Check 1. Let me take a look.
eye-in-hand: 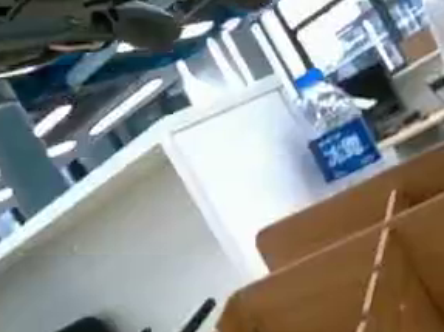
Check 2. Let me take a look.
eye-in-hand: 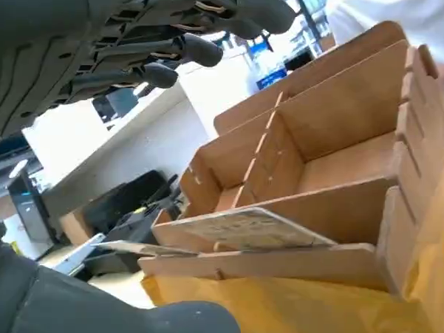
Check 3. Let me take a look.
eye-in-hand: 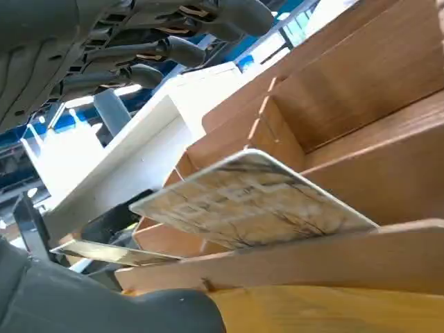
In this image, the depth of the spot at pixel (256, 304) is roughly 12.5 cm.
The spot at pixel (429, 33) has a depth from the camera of 15.7 cm.
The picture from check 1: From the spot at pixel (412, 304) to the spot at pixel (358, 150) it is 41.3 cm.
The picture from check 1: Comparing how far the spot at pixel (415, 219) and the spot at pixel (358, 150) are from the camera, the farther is the spot at pixel (358, 150).
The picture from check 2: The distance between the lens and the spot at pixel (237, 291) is 18.9 cm.
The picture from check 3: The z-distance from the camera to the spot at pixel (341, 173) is 10.5 cm.
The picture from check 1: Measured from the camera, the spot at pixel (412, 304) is 27.6 cm away.
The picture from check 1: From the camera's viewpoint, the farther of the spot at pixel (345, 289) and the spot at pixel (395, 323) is the spot at pixel (345, 289).
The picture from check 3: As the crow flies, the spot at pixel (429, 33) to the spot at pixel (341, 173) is 10.7 cm.
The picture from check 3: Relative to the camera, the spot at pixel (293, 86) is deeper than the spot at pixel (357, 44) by 3.0 cm.
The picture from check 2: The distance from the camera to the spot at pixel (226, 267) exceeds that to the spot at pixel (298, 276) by 3.5 cm.
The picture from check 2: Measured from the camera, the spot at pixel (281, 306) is 16.8 cm away.
